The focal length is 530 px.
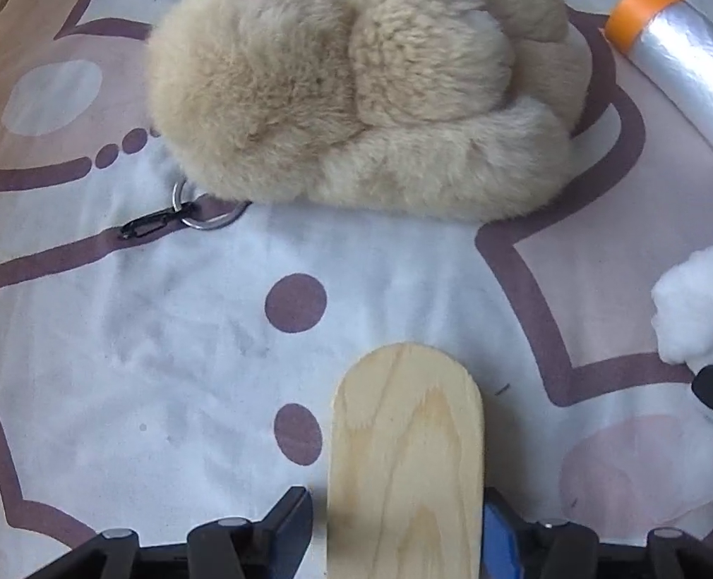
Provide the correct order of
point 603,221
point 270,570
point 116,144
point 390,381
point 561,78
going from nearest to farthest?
point 270,570 → point 390,381 → point 561,78 → point 603,221 → point 116,144

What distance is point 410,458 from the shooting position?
0.443ft

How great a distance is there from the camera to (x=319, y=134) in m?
0.147

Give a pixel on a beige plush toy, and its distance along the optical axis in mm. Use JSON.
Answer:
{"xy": [366, 68], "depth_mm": 138}

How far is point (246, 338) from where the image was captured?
6.92 inches

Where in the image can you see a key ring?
(214,214)

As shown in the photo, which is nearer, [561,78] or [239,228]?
[561,78]

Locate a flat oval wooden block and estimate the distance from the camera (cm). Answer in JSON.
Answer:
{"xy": [406, 491], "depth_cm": 13.2}

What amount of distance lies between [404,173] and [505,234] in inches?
2.03

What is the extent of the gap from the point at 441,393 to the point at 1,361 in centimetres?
17.6

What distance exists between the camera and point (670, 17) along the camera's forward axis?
0.174 metres

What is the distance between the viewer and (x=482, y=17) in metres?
0.140

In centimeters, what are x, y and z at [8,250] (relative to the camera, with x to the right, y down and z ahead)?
(-15.3, -2.4, 19.6)

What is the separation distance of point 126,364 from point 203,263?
46 millimetres

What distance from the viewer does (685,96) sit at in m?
0.184

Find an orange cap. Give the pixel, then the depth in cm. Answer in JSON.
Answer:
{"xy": [644, 14], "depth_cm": 18.0}

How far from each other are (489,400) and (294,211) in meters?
0.094

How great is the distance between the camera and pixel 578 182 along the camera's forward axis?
189 millimetres

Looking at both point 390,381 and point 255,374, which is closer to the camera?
point 390,381

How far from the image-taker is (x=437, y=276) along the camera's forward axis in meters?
0.179

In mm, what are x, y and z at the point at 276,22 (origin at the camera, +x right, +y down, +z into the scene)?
(-22, -73, 129)
